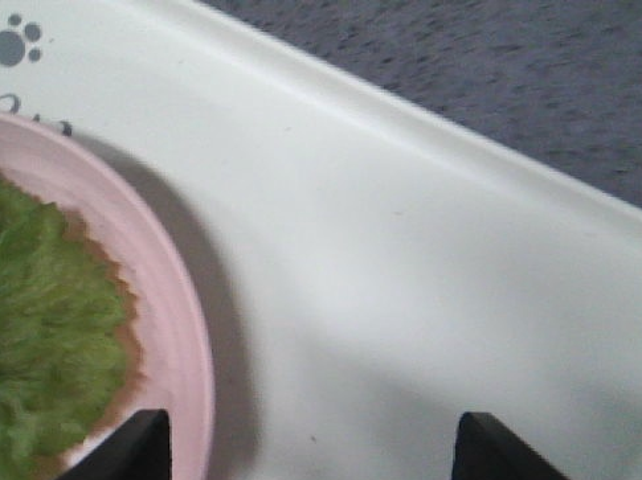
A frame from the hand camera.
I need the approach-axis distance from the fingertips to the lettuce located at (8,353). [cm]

In the gripper's forward direction, the gap from the tips to the lettuce located at (8,353) measures 9.7 cm.

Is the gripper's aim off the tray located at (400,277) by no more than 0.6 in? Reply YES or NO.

NO

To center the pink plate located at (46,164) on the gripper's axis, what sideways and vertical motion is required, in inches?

The in-plane displacement from the gripper axis to the pink plate located at (46,164) amounts to 3.6 in left and 1.3 in up.

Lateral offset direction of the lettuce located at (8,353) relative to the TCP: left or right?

To bring the tool in line with the lettuce located at (8,353), nudge it left.

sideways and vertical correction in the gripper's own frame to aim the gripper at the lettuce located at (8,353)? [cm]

To center the lettuce located at (8,353) on the tool axis, the gripper moves 10.0 cm left and 2.4 cm down.

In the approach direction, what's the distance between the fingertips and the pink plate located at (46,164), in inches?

Depth-wise, along the approach, the pink plate located at (46,164) lies in front of the fingers by 5.1 in.

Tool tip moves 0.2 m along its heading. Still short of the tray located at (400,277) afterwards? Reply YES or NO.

NO

